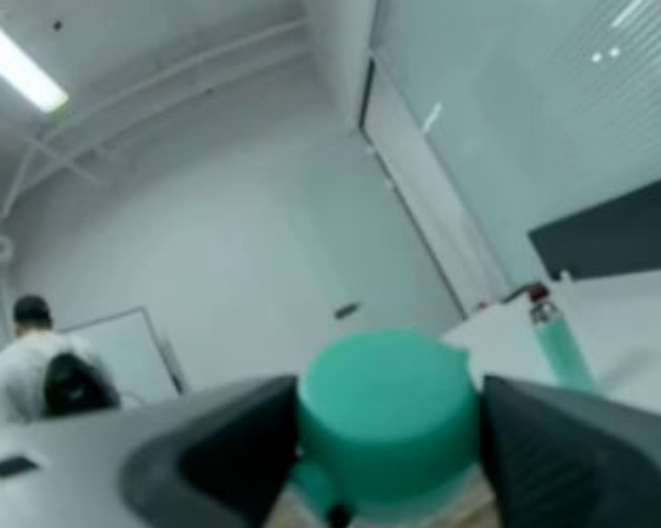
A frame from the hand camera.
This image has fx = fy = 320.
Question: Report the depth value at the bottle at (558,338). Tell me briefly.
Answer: Maybe 445 millimetres.

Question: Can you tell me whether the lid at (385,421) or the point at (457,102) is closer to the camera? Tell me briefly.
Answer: The lid at (385,421) sits closer.

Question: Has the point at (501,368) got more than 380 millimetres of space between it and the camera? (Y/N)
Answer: Y

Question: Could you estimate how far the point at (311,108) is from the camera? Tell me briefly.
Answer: That's 2941 millimetres.

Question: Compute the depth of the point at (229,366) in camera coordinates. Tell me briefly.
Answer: About 2693 millimetres.

